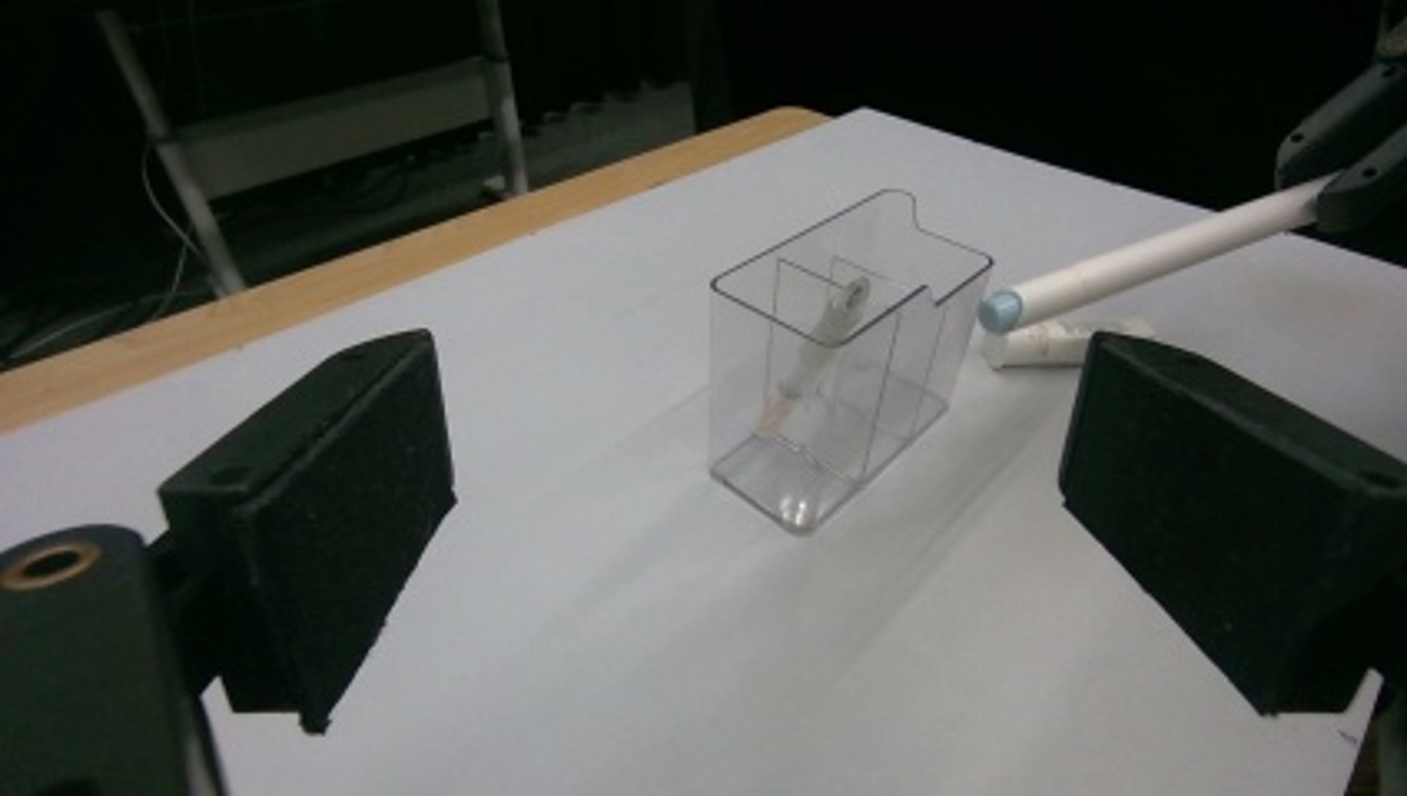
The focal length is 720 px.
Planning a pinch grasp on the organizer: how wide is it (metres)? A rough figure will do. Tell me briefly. roughly 0.15 metres
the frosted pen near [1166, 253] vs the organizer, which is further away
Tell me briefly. The organizer, I'd say.
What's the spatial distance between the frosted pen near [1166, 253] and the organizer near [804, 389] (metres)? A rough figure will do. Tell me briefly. Best guess: 0.12 metres.
